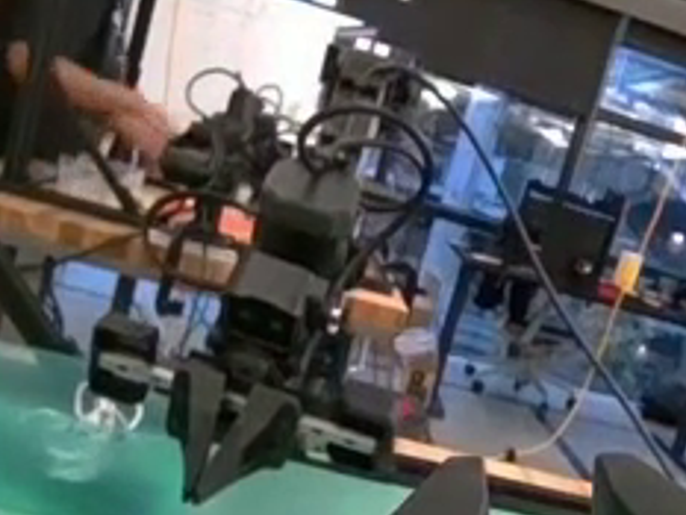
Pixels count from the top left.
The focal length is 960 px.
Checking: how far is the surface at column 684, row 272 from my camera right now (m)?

4.52

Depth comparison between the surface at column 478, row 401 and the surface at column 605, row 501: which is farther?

surface at column 478, row 401

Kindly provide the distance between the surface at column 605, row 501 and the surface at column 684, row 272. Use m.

4.72

